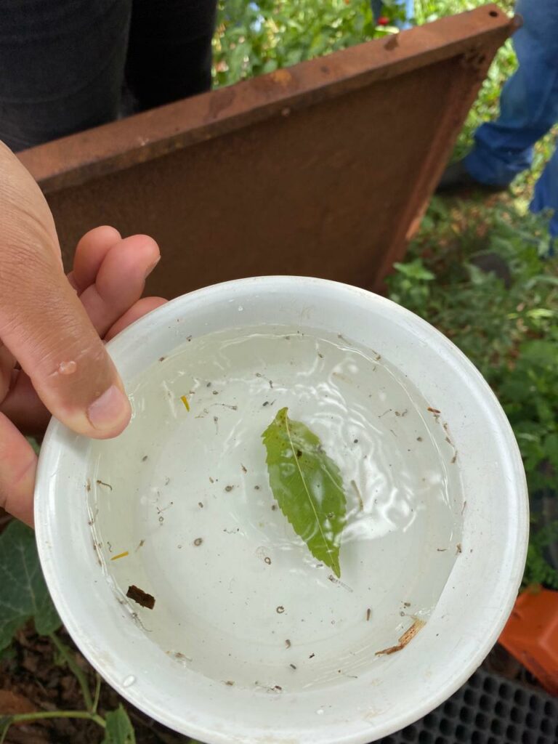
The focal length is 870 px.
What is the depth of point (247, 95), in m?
0.30
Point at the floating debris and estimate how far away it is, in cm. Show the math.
Position in the image: (404, 639)
Opposite edges: (376, 655), (424, 621)
Apparent size = sqrt((424 - 376)^2 + (655 - 621)^2) = 59 px
Real size ≈ 1.5 cm
Depth = focal length * real size / apparent size = 870 * 1.5 / 59 = 22.1 cm
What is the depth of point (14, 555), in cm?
30.6
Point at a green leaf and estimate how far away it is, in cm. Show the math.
Position in the image: (306, 487)
Opposite edges: (278, 412), (339, 575)
Apparent size = sqrt((339 - 278)^2 + (575 - 412)^2) = 174 px
Real size ≈ 5.0 cm
Depth = focal length * real size / apparent size = 870 * 5.0 / 174 = 25.0 cm
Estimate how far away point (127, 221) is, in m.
0.32
